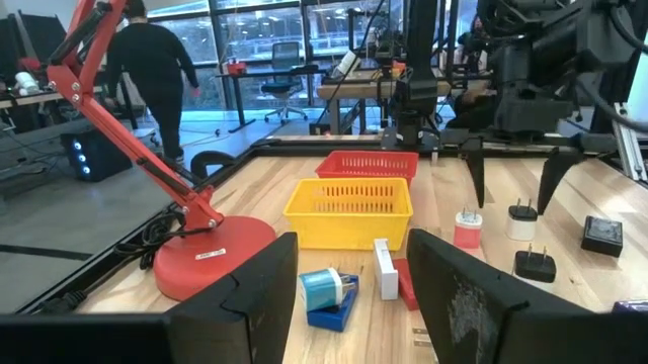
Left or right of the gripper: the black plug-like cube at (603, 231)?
right
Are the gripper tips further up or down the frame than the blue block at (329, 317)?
The gripper tips are further up in the frame.
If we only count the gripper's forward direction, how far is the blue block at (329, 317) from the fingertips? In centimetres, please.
14 cm forward.
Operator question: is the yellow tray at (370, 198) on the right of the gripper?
yes
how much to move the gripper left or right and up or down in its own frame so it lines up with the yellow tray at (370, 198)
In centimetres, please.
To center the yellow tray at (370, 198) on the tool axis, the gripper moves 5 cm right and 12 cm down.
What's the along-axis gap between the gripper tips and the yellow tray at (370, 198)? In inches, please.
About 13 in, forward only.
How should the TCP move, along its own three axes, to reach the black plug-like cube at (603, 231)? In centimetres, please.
The gripper should go 31 cm right, 12 cm down and 24 cm forward.
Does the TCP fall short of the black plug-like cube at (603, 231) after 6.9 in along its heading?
yes
